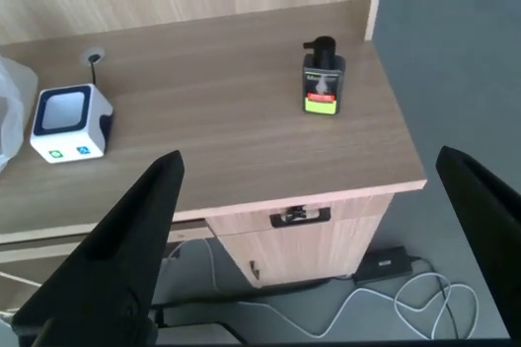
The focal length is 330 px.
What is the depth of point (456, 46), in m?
1.709
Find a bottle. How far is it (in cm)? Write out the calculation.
Location: (325, 64)
Endpoints: (303, 75), (343, 75)
Span in pixels = 343 - 303 = 40 px
True span ≈ 6.1 cm
Distance = focal length · true span / span in pixels = 330 · 6.1 / 40 = 50.3 cm
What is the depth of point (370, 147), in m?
0.523
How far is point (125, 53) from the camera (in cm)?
68.4
